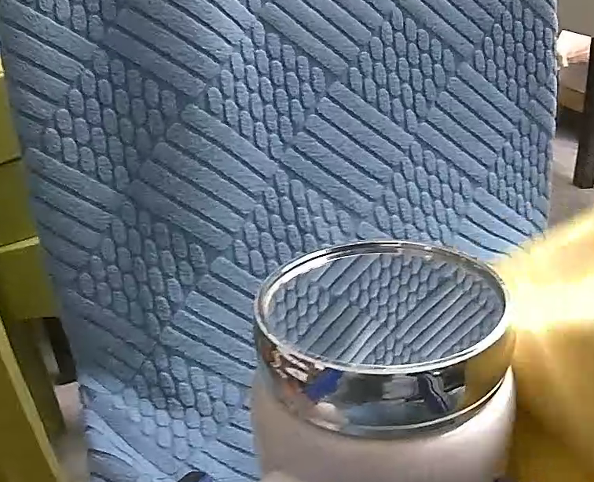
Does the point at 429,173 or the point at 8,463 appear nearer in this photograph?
the point at 429,173

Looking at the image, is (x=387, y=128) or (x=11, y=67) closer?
(x=11, y=67)

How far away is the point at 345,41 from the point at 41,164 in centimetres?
18.6

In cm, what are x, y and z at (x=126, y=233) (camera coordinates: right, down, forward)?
(-9.7, -0.6, 32.8)

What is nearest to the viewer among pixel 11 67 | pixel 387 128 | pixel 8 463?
pixel 11 67

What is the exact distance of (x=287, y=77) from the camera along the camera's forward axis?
1.096 feet

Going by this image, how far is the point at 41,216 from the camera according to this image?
12.15 inches

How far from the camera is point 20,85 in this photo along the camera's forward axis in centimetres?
28.4

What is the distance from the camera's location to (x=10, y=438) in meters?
0.485

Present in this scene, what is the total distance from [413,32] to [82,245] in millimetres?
233

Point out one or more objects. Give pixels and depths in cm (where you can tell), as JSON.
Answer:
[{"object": "blue textured chair", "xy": [275, 53], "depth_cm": 32.8}, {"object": "chrome-rimmed lid", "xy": [383, 321]}]

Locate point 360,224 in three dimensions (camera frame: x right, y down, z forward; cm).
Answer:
(3.9, -1.0, 36.5)

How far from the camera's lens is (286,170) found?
13.59 inches

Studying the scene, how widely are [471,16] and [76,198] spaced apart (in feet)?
0.869

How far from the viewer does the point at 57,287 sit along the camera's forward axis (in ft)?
1.069

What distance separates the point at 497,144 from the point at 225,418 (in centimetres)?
25.2

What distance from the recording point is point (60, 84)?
29.1 centimetres

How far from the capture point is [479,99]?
1.224ft
